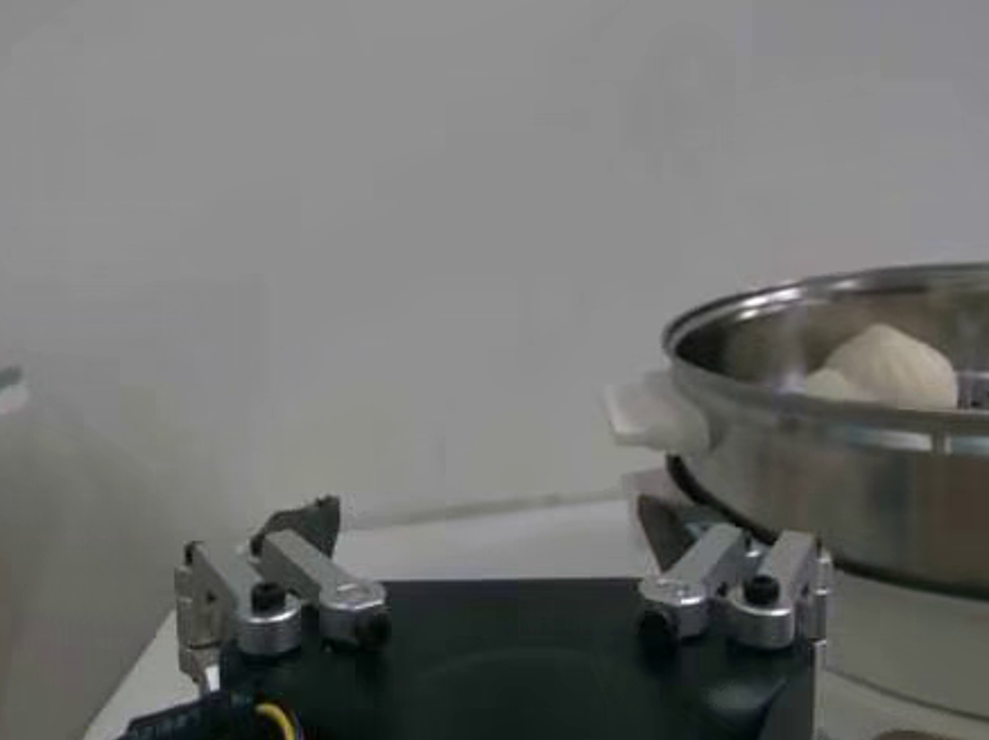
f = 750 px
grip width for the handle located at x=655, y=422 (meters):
0.047
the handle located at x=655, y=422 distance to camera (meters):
0.367
